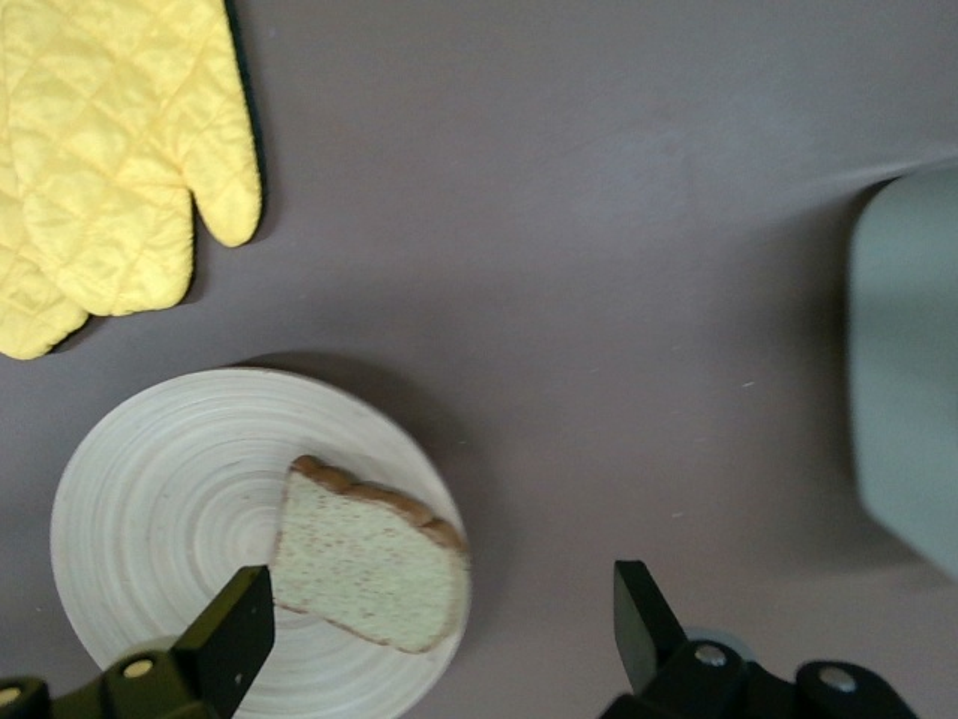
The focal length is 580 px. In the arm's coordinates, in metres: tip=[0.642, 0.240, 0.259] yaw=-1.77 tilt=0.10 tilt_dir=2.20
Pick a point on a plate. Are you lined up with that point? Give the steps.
Plate: at (166, 496)
Where the gripper would land: (488, 376)
Error right in the image ≈ -0.236 m
Error up in the image ≈ -0.084 m
Image right, in the arm's axes = (cos(yaw), sin(yaw)) = (cos(-1.77), sin(-1.77)) = (-0.198, -0.980)
Image up, in the arm's axes = (-sin(yaw), cos(yaw)) = (0.980, -0.198)
Move = error right × image right + error up × image up = -0.236 × (-0.198, -0.980) + (-0.084) × (0.980, -0.198) = (-0.036, 0.248) m
New position = tip + move = (0.642, 0.240) + (-0.036, 0.248) = (0.606, 0.488) m
Distance to move = √((-0.036)² + 0.248²) = 0.251 m
Lined up (within 0.02 m)? 0.251 ≥ 0.02, so no
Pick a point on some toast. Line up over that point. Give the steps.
Toast: at (367, 559)
Where the gripper would land: (488, 376)
Error right in the image ≈ -0.083 m
Error up in the image ≈ -0.120 m
Image right, in the arm's axes = (cos(yaw), sin(yaw)) = (cos(-1.77), sin(-1.77)) = (-0.198, -0.980)
Image up, in the arm's axes = (-sin(yaw), cos(yaw)) = (0.980, -0.198)
Move = error right × image right + error up × image up = -0.083 × (-0.198, -0.980) + (-0.120) × (0.980, -0.198) = (-0.101, 0.105) m
New position = tip + move = (0.642, 0.240) + (-0.101, 0.105) = (0.541, 0.345) m
Distance to move = √((-0.101)² + 0.105²) = 0.146 m
Already lined up (within 0.02 m)? 0.146 ≥ 0.02, so no
